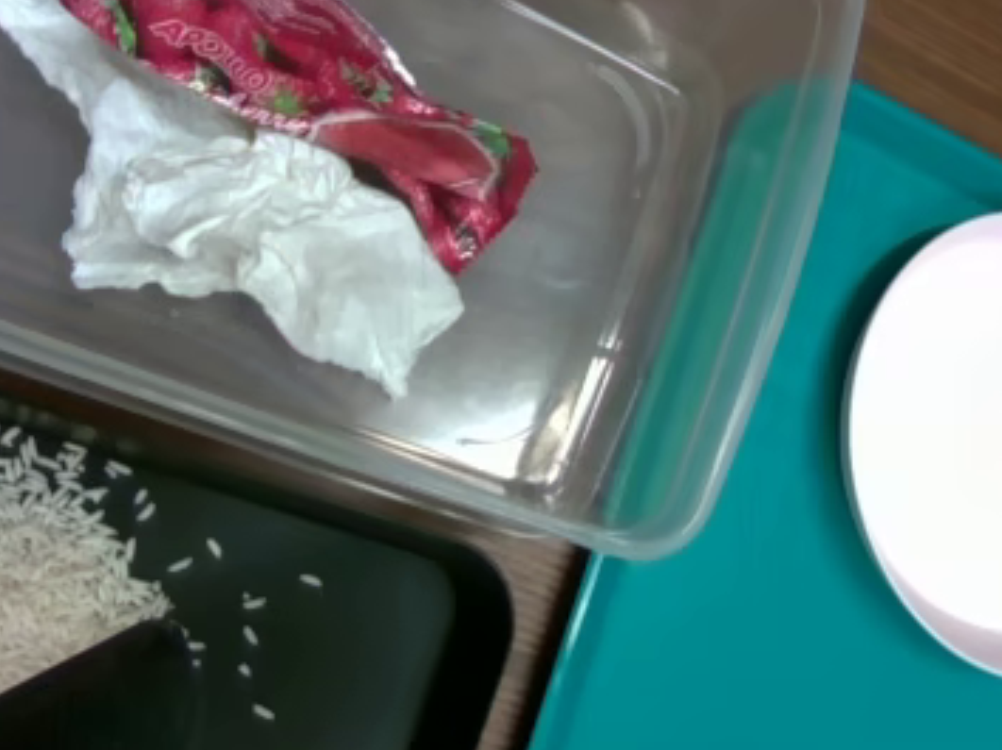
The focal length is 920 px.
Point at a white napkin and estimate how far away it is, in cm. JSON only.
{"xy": [225, 208], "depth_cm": 25.7}
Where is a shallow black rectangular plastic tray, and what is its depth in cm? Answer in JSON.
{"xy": [375, 660], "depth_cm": 29.2}
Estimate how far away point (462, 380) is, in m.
0.311
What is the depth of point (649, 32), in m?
0.338
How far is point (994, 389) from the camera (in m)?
0.386
